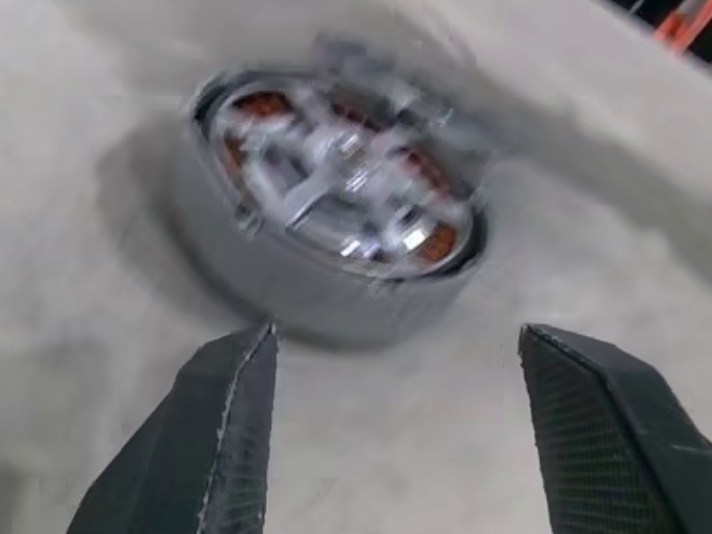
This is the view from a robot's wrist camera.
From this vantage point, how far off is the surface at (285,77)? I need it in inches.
9 in

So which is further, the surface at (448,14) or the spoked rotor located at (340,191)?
the surface at (448,14)

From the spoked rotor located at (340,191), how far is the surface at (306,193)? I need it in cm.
1 cm

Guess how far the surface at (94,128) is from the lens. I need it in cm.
22 cm

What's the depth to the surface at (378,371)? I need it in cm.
19 cm

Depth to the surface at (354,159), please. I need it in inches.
8 in

